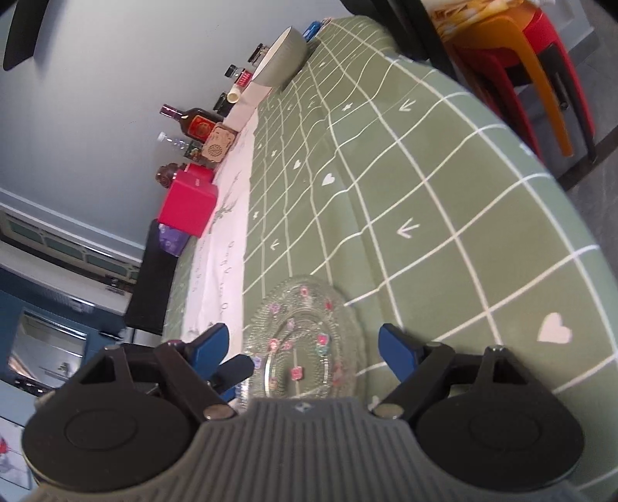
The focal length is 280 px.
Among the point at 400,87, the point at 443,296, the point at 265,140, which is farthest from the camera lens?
the point at 265,140

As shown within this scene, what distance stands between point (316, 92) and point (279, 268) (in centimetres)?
27.3

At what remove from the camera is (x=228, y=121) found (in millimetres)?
731

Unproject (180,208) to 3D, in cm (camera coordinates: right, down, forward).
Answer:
(-28.6, -12.1, 62.5)

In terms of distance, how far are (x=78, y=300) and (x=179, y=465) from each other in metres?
2.294

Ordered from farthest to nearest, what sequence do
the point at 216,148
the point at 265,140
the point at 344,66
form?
the point at 216,148 → the point at 265,140 → the point at 344,66

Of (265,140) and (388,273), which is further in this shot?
(265,140)

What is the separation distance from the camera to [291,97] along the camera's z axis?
18.12 inches

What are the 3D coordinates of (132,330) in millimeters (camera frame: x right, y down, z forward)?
(-1259, 516, 1819)

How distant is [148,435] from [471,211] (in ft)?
0.527

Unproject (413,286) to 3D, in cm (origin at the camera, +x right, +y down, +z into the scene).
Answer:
(6.1, 1.4, 15.1)

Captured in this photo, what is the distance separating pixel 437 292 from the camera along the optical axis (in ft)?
0.449

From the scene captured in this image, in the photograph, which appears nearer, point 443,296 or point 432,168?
point 443,296

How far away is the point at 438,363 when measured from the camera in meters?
0.078

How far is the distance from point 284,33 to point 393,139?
0.480 meters

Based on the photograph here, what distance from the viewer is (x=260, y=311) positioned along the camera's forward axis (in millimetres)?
290

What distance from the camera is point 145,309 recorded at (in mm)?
772

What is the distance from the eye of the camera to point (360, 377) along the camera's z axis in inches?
6.23

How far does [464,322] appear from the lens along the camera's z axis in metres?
0.119

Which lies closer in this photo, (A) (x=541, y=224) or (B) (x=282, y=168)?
(A) (x=541, y=224)

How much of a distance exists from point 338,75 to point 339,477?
40.1cm

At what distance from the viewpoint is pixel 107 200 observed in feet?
3.328

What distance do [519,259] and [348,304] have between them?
11.3 centimetres
